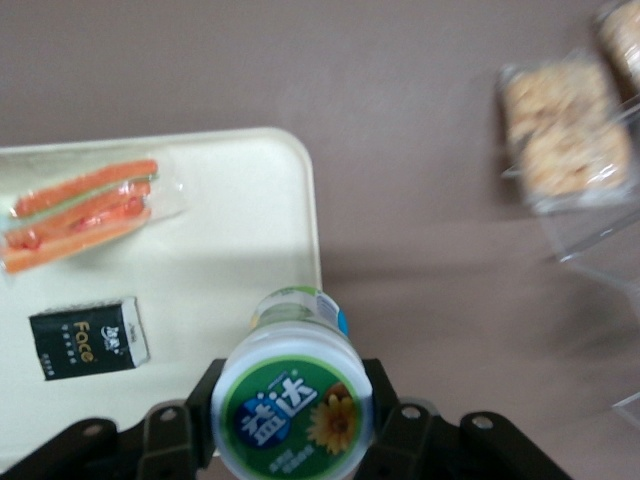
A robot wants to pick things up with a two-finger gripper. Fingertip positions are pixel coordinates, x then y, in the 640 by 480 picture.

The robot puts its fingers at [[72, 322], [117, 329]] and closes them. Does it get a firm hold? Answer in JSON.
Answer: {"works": false, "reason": "too_narrow"}

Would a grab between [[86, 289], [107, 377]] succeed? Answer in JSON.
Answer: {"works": true}

